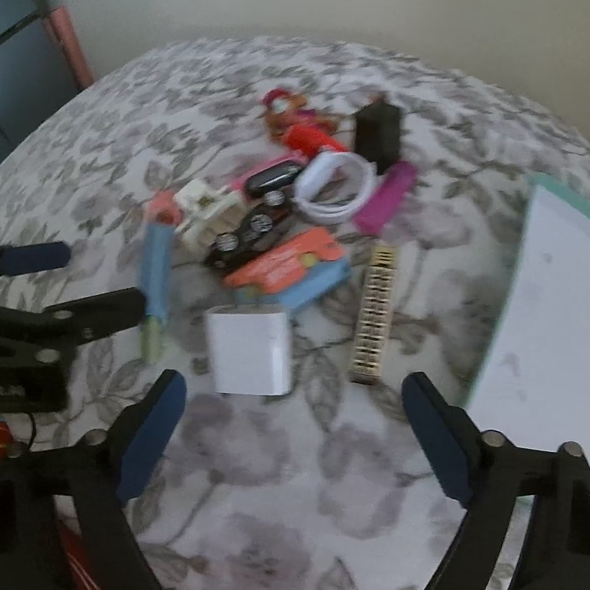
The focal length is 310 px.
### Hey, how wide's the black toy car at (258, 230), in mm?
23mm.

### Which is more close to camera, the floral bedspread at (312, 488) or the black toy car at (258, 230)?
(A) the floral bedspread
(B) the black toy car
(A)

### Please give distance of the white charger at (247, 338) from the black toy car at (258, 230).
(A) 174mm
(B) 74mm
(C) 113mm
(B)

